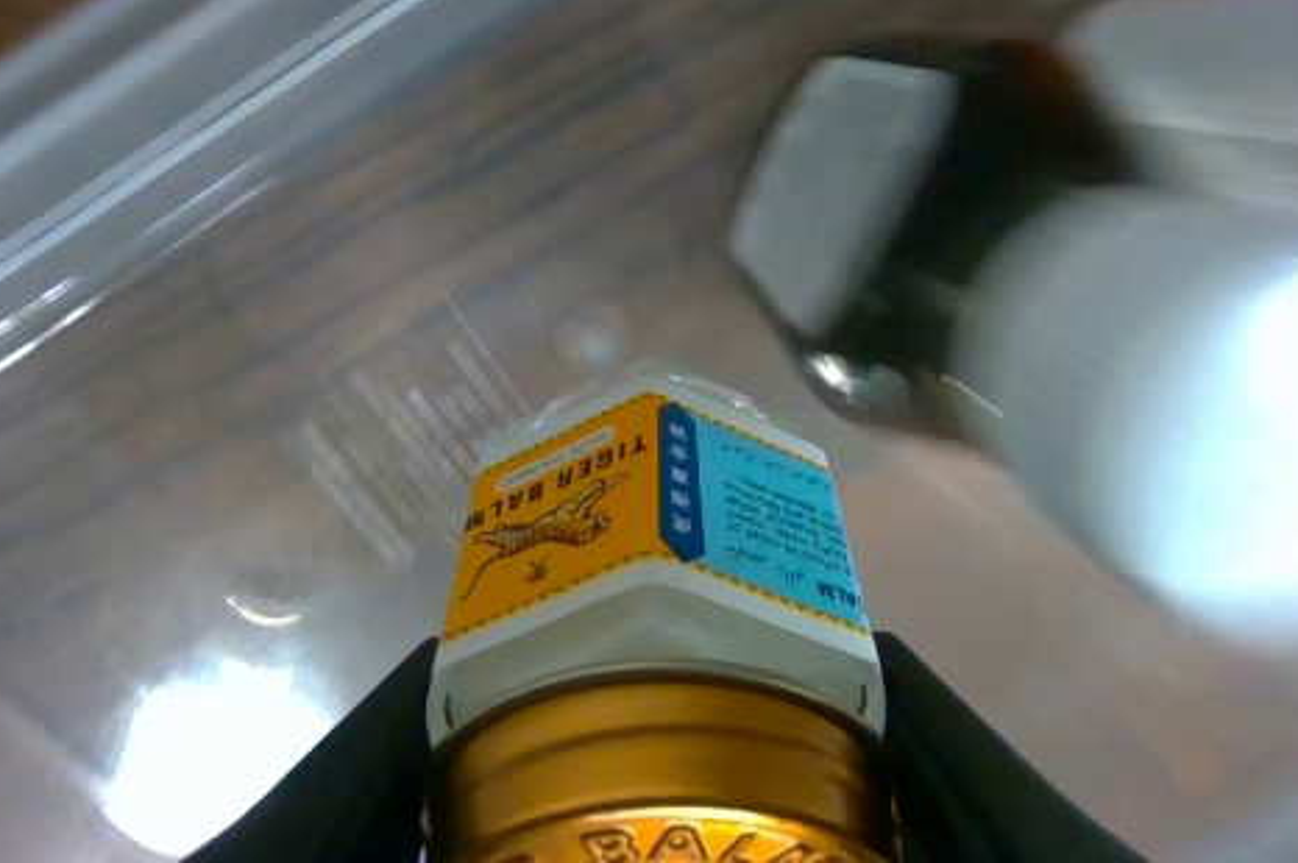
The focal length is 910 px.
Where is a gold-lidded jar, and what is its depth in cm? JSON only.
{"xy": [678, 764], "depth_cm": 6.2}
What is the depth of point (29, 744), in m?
0.189
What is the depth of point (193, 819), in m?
0.200
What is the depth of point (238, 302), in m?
0.165
